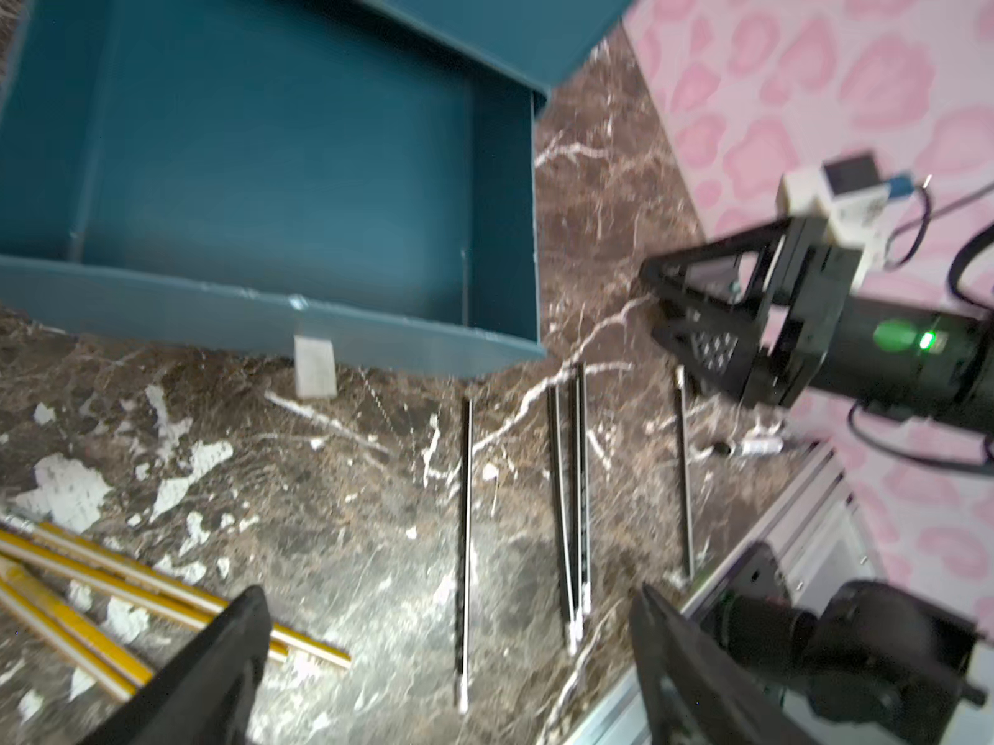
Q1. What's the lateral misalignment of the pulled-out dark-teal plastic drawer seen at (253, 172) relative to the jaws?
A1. 0.092 metres to the left

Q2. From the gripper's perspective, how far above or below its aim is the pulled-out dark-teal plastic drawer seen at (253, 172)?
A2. 0.078 metres up

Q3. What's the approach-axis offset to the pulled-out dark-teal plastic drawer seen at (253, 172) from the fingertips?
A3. approx. 0.154 metres

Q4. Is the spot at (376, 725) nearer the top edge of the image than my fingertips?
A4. no

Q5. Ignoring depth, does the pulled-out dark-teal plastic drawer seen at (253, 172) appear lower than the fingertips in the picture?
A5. no

